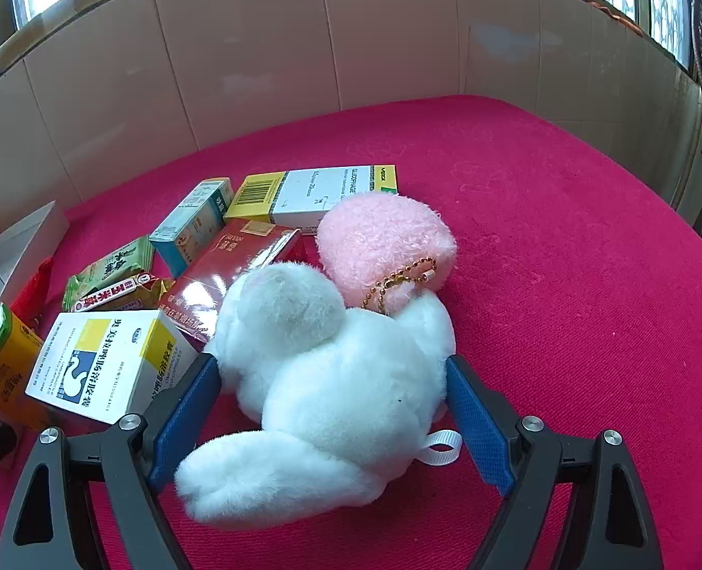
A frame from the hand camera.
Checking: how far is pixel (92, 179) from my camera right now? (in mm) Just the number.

303

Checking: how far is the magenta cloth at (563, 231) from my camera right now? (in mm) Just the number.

188

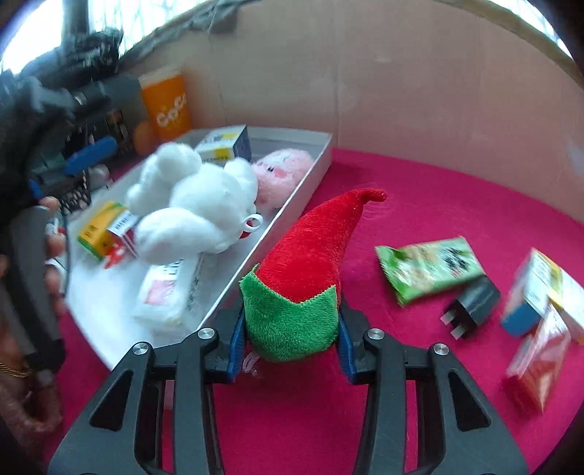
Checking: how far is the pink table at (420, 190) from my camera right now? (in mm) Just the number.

229

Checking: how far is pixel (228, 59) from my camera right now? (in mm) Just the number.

270

